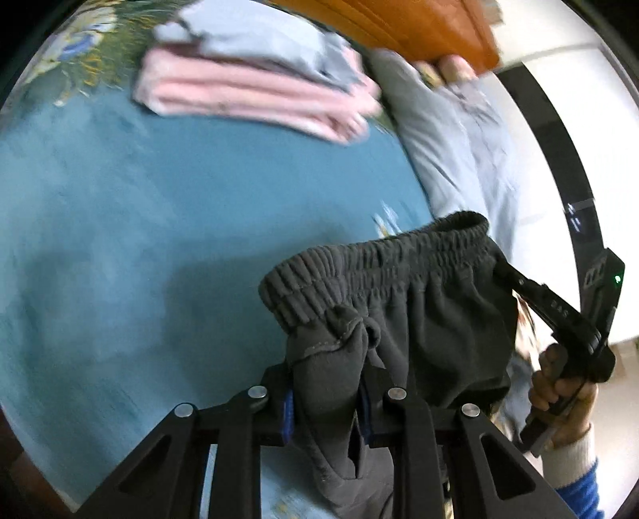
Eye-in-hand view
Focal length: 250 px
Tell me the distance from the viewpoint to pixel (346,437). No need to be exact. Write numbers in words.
eighty-eight millimetres
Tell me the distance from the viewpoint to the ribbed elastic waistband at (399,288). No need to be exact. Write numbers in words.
one hundred fifty-six millimetres
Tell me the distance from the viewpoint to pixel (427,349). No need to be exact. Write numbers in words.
one hundred sixty-three millimetres
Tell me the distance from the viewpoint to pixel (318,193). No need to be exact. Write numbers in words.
two hundred seventy-six millimetres
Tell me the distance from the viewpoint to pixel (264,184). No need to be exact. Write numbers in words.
two hundred twenty-seven millimetres
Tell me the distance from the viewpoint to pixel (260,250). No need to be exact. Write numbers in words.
two hundred nine millimetres
